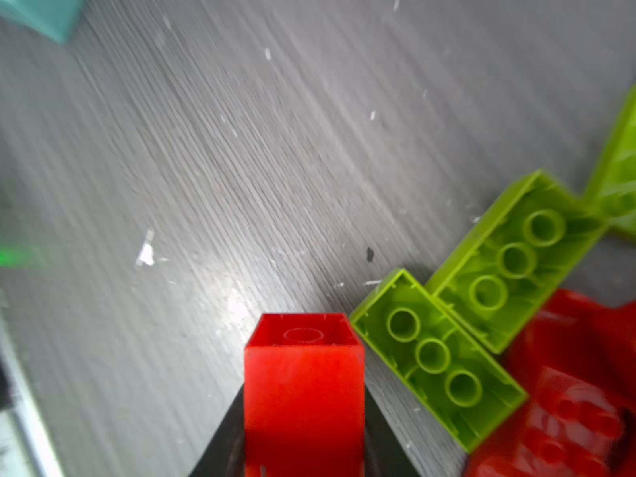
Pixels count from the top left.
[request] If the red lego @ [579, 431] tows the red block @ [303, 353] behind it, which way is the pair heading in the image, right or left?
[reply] right
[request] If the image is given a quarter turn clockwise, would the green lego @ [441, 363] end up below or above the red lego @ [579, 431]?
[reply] above
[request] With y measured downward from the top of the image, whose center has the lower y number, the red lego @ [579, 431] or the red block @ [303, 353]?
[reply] the red block
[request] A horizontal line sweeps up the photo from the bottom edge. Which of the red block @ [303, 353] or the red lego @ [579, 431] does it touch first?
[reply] the red lego
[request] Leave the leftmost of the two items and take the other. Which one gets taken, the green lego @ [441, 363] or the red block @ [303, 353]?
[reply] the green lego
